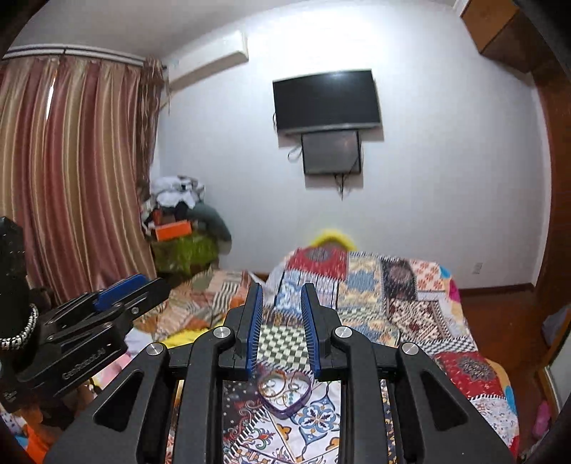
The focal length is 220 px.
farther item, the point at (x=328, y=152) vs the point at (x=178, y=165):
point at (x=178, y=165)
the point at (x=362, y=63) to the point at (x=235, y=61) dist (m):
1.03
lens-to-point at (x=216, y=192) distance (m):
1.84
depth at the point at (x=207, y=200) (m):
1.89
camera depth of the point at (x=362, y=63) (m):
1.14
